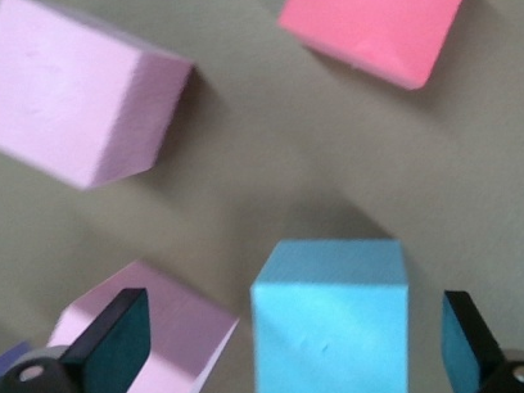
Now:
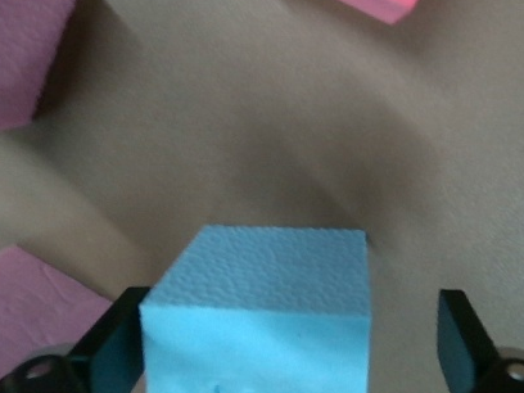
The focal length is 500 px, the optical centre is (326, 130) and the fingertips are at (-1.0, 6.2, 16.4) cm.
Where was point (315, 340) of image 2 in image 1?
[369, 306]
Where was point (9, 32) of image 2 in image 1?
[151, 106]
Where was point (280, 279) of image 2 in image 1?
[342, 269]
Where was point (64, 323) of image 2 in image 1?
[182, 312]
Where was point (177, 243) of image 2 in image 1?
[258, 255]
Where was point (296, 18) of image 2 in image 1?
[343, 88]
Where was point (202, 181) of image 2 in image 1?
[275, 209]
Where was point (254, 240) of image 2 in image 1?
[320, 247]
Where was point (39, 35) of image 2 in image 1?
[165, 106]
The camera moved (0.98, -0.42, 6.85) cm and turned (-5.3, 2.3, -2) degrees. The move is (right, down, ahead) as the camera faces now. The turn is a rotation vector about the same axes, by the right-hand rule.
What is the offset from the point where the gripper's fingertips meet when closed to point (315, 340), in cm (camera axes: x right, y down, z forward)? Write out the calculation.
In image 1: (369, 306)
Lens distortion: small
Corrected for the turn = (369, 306) rotated by (5.3, -2.3, 2) degrees = (343, 256)
Parallax in y = 256 - 340 = -84 px
Pixels from centre = 256 - 130 = 126 px
Depth = (focal length · move down - pixels from centre · move ahead) / parallax = (500 · (-0.42) - 126 · 6.85) / (-84) = (-210 - 863.1) / (-84) = -1073.1 / (-84) = 12.8 cm
Right of the camera = (x - centre x) · depth / focal length = (315 - 326) · 12.8 / 500 = -0.3 cm
Down from the camera = (y - centre y) · depth / focal length = (340 - 130) · 12.8 / 500 = 5.4 cm
From the fingertips = (right, down, depth) - fingertips = (-0.3, 5.4, 12.8) - (-1.0, 6.2, 16.4) = (0.7, -0.8, -3.6) cm
Between the fingers? maybe
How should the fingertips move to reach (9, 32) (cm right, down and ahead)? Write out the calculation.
In image 1: (151, 106)
Lens distortion: small
Corrected for the turn = (151, 106) rotated by (5.3, -2.3, 2) degrees = (128, 52)
Parallax in x = 128 - 9 = 119 px
Pixels from centre = 128 - 326 = -198 px
Depth = (focal length · move right - pixels from centre · move ahead) / parallax = (500 · 0.98 - (-198) · 6.85) / 119 = (490 - (-1356.3)) / 119 = 1846.3 / 119 = 15.5 cm
Right of the camera = (x - centre x) · depth / focal length = (9 - 326) · 15.5 / 500 = -9.8 cm
Down from the camera = (y - centre y) · depth / focal length = (32 - 130) · 15.5 / 500 = -3.0 cm
From the fingertips = (right, down, depth) - fingertips = (-9.8, -3.0, 15.5) - (-1.0, 6.2, 16.4) = (-8.8, -9.2, -0.9) cm
Between the fingers? no
